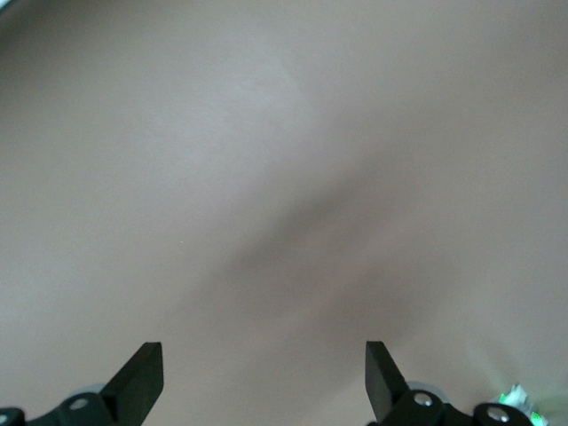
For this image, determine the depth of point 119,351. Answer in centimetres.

53 cm

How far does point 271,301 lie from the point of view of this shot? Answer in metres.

0.53 m

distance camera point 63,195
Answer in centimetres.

47 cm

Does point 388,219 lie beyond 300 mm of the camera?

yep

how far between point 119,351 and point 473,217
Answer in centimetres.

59 cm

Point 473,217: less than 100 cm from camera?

yep

